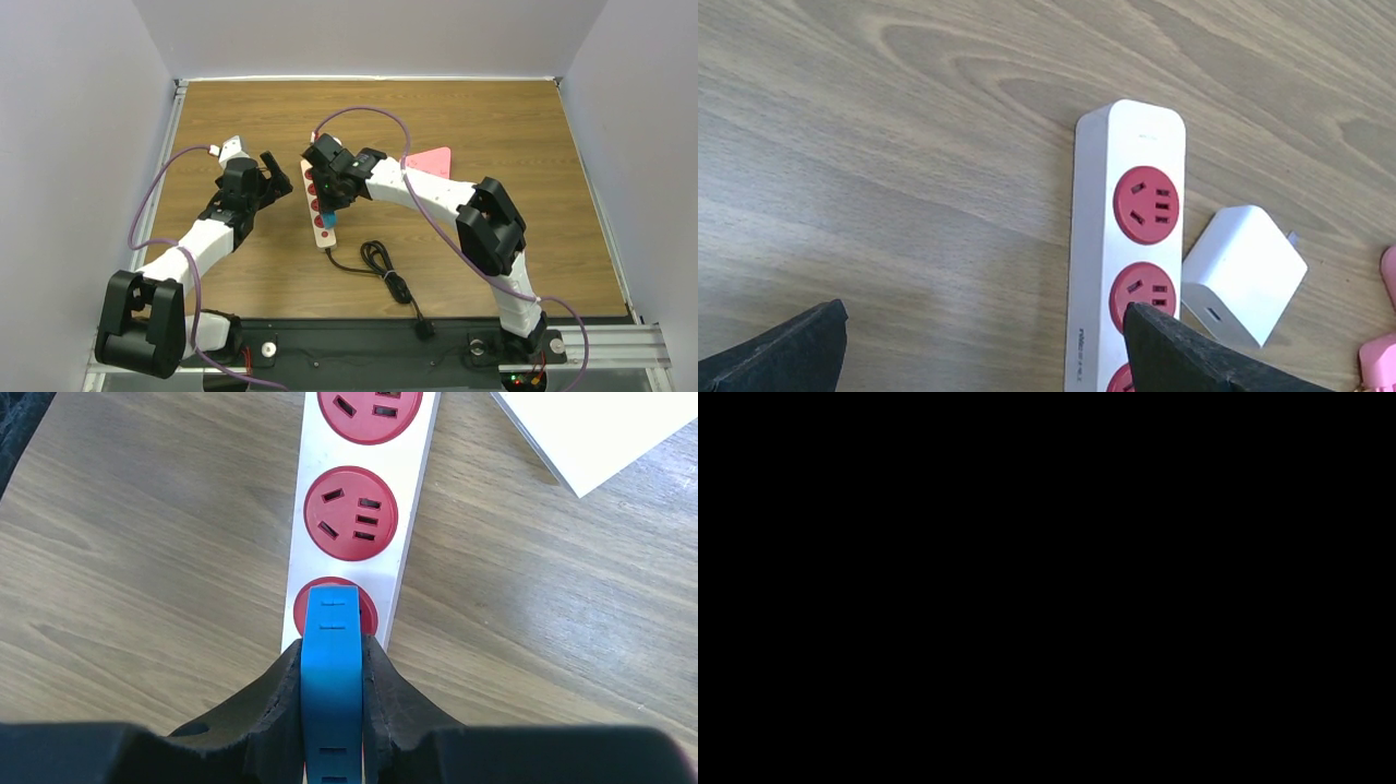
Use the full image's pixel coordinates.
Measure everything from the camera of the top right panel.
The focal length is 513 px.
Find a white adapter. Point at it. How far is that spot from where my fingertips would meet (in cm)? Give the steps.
Where the fingertips would meet: at (985, 312), depth ≈ 14.9 cm
White adapter: at (1243, 276), depth ≈ 25.8 cm
Forward = object depth − fingertip depth = 25.8 − 14.9 = 10.9 cm
Right of the fingertips ≈ 12.7 cm
Down from the fingertips ≈ -0.6 cm
Distance = √(forward² + right² + down²) = √(10.9² + 12.7² + (-0.6)²) = 16.7 cm
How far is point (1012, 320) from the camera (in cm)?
24.1
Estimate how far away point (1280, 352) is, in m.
0.311
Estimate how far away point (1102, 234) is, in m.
0.229
